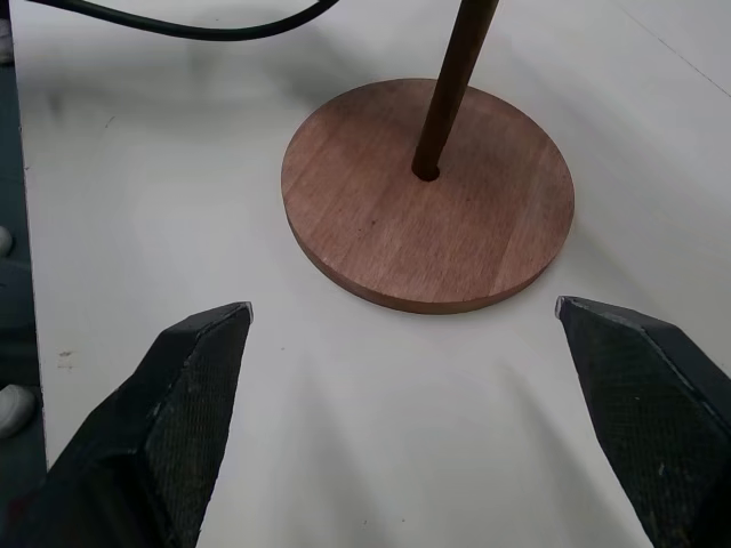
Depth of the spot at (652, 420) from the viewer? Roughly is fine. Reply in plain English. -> Relative to the camera, the spot at (652, 420) sits at a depth of 0.07 m.
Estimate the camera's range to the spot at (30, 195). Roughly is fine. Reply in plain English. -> The distance from the camera to the spot at (30, 195) is 0.22 m.
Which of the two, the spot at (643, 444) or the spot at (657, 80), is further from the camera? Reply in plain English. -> When the spot at (643, 444) and the spot at (657, 80) are compared by camera distance, the farther is the spot at (657, 80).
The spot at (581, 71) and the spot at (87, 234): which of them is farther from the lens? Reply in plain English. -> Comparing the spot at (87, 234) and the spot at (581, 71), the more distant object is the spot at (581, 71).
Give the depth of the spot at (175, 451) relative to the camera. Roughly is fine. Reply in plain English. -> The estimated depth of the spot at (175, 451) from the camera is 0.06 m.
